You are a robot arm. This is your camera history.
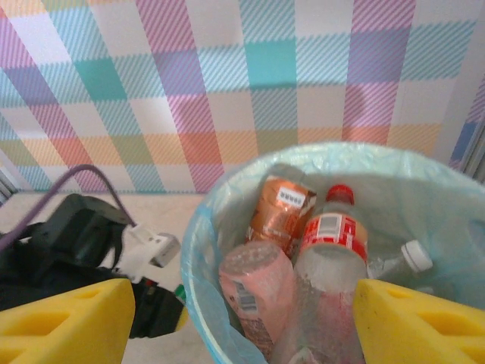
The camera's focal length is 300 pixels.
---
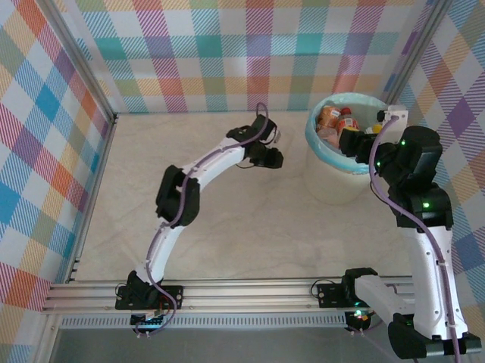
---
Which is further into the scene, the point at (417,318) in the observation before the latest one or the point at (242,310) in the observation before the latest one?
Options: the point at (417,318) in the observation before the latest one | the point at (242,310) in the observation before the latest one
the point at (242,310) in the observation before the latest one

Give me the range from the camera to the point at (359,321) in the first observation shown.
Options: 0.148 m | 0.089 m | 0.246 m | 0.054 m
0.089 m

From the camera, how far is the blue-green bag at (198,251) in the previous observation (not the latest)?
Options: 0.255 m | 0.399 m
0.255 m

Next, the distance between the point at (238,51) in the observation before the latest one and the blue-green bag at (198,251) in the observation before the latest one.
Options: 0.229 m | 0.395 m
0.395 m

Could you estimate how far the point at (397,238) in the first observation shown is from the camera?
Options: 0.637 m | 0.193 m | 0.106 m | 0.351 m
0.351 m

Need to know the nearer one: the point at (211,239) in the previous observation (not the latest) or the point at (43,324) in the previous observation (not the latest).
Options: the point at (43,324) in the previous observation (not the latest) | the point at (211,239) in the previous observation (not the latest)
the point at (43,324) in the previous observation (not the latest)

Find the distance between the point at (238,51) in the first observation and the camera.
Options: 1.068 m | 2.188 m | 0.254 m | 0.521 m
0.521 m

